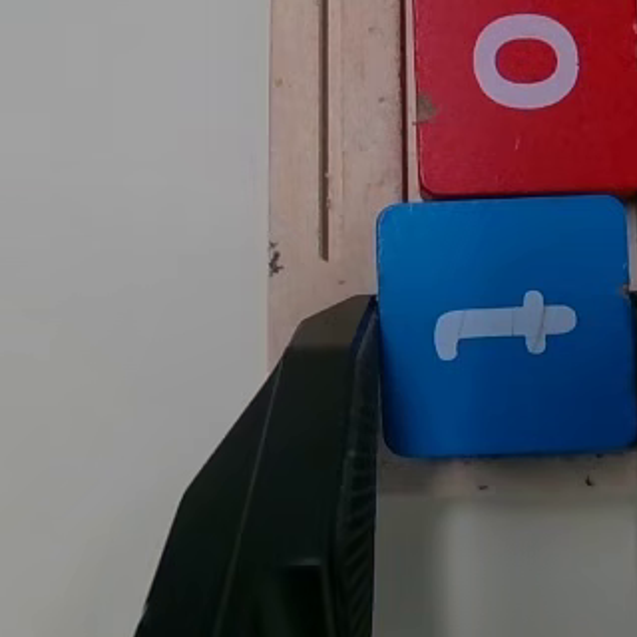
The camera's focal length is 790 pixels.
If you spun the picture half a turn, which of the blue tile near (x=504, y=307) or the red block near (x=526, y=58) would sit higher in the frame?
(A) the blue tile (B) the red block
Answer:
(A)
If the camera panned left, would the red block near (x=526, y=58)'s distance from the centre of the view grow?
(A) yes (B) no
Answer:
(A)
